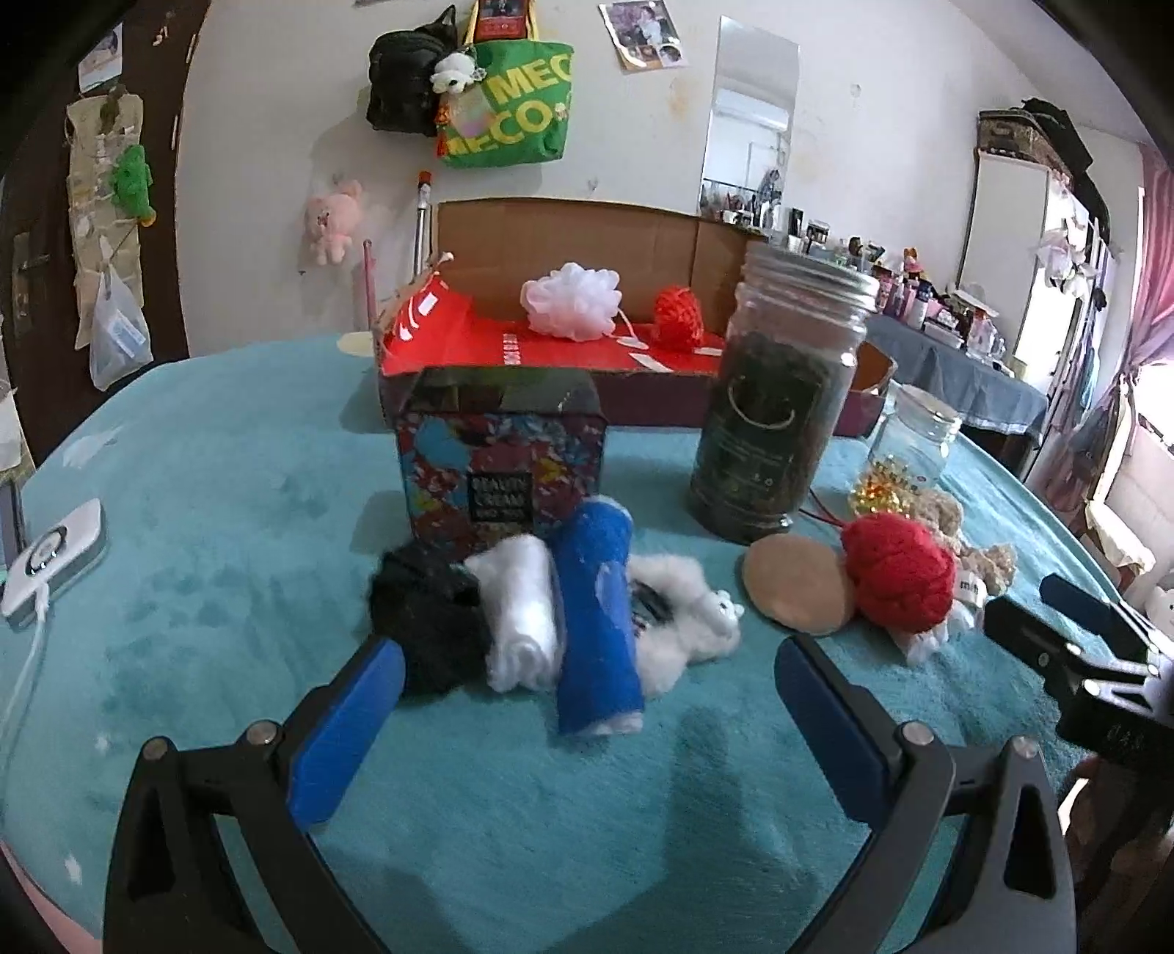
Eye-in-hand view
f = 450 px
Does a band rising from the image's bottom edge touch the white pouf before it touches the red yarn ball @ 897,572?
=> no
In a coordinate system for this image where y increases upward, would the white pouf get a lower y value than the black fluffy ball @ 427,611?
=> no
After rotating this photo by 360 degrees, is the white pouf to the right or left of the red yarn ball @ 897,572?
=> left
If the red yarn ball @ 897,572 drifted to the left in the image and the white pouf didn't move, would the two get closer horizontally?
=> yes
